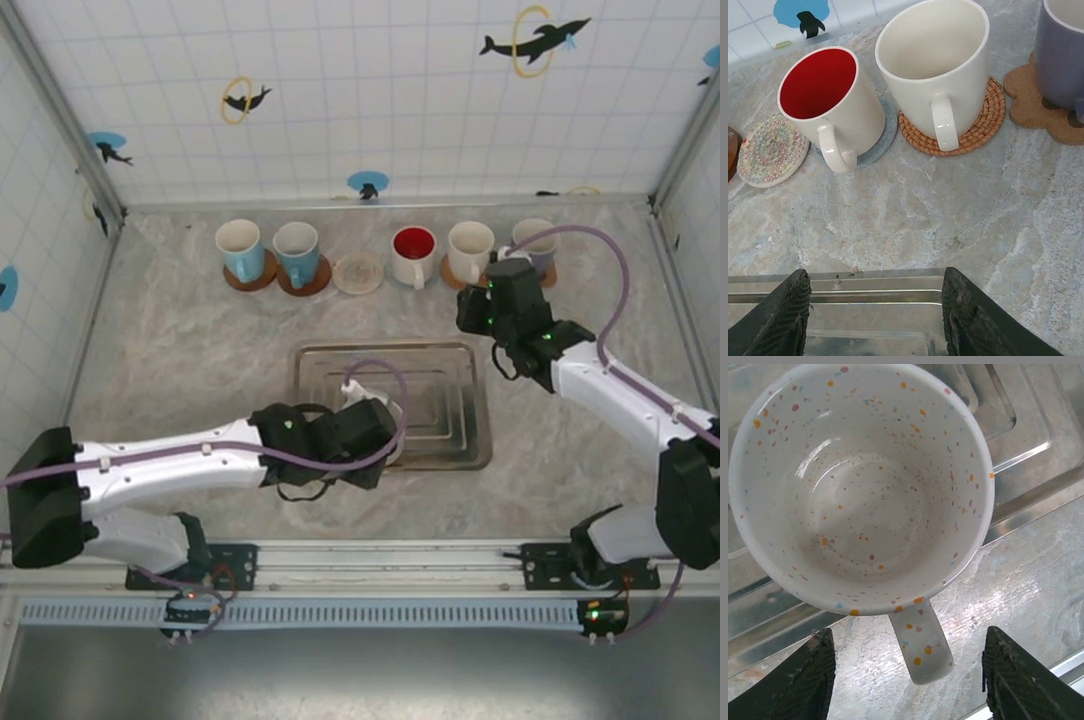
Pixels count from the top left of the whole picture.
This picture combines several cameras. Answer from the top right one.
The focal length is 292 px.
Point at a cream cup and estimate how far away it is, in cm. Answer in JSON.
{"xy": [934, 63], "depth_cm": 26.4}
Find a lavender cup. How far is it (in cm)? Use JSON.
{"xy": [1071, 52], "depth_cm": 19.8}
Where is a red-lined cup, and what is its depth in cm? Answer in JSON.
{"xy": [824, 100], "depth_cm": 31.7}
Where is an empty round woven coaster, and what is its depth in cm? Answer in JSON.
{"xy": [772, 150], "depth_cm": 36.2}
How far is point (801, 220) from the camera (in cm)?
31.2
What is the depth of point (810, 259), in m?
0.288
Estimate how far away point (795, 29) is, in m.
0.471
